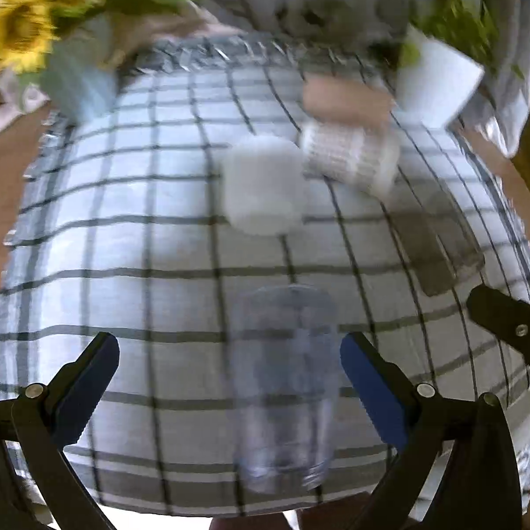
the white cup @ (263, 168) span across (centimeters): 6
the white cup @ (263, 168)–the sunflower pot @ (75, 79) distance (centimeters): 29
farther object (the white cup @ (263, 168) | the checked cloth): checked cloth
